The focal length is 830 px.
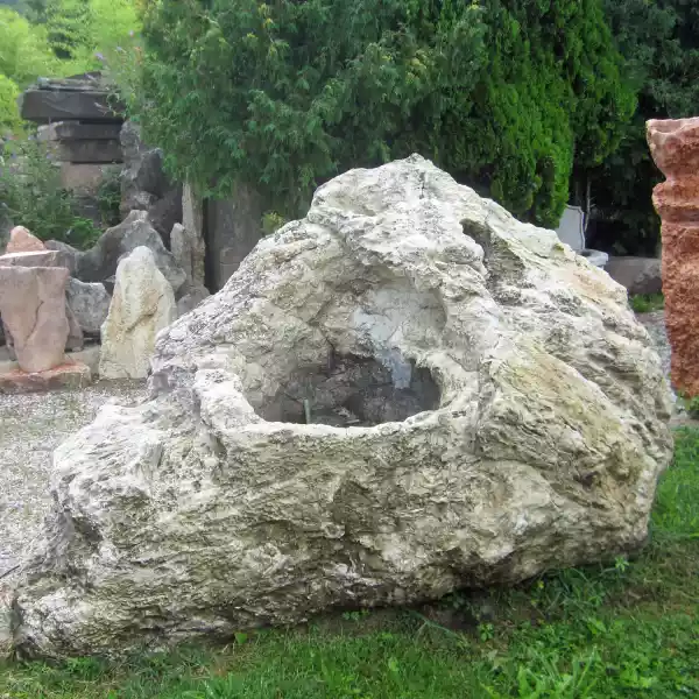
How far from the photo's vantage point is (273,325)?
120 inches

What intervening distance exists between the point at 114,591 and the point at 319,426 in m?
0.75

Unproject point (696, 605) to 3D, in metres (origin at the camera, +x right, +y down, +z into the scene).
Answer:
(1.14, 0.84, 2.73)

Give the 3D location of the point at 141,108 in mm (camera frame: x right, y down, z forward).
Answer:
(-1932, -2235, 7691)

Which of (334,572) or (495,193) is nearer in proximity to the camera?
(334,572)

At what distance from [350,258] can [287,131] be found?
3.19 m

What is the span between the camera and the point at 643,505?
2.71 metres

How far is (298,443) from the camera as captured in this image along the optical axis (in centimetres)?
239

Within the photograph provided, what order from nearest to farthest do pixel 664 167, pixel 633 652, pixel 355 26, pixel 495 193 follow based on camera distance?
pixel 633 652 → pixel 664 167 → pixel 355 26 → pixel 495 193

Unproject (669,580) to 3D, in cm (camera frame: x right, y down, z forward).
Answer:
(110, 80, 286)

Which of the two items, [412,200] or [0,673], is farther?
[412,200]

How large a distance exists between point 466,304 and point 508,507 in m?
0.70

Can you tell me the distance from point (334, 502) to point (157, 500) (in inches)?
20.4

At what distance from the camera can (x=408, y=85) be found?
5.98m

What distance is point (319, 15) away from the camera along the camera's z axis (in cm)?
601

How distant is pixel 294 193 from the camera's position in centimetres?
653

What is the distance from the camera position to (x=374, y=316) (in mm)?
3174

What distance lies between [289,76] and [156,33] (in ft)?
3.93

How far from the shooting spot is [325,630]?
257 cm

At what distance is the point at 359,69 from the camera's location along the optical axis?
5895 mm

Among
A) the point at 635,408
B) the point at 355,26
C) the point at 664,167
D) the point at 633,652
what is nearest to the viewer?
the point at 633,652

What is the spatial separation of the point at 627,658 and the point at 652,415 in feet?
2.93

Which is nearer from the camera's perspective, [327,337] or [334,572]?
[334,572]
